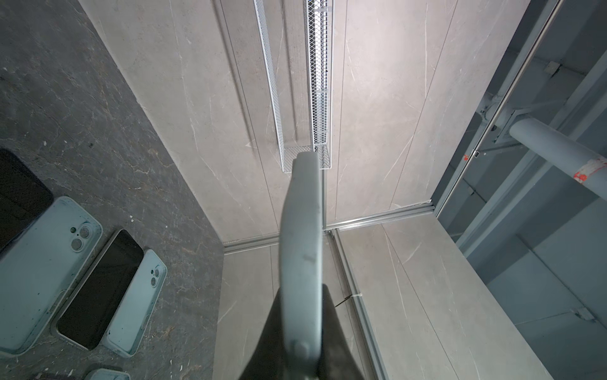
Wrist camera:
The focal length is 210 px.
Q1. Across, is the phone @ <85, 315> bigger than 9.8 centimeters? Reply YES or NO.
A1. NO

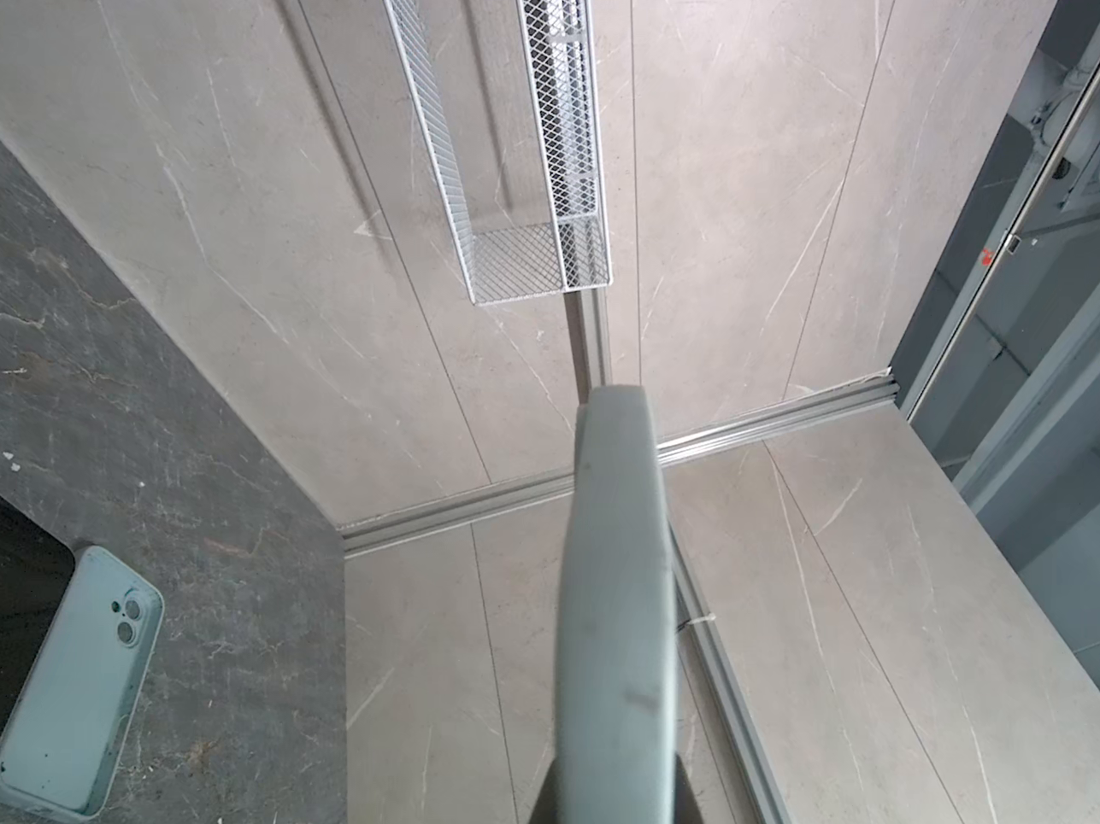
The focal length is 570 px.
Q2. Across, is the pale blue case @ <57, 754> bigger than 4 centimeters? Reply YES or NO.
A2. YES

